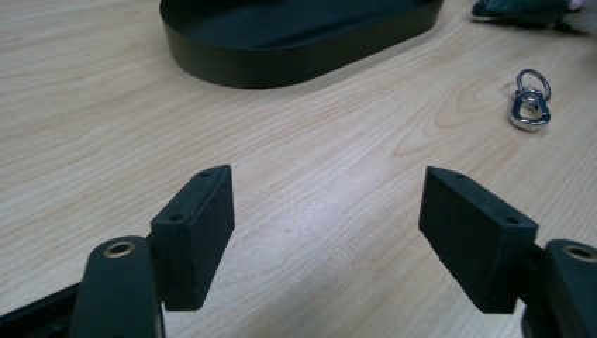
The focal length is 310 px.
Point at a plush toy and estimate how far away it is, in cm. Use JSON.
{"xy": [521, 17], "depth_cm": 31.3}
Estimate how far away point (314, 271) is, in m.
0.137
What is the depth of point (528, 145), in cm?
19.9
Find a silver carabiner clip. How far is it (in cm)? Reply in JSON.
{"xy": [530, 96], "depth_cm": 22.4}
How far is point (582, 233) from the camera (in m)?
0.157
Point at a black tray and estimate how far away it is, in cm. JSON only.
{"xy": [233, 54], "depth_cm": 20.6}
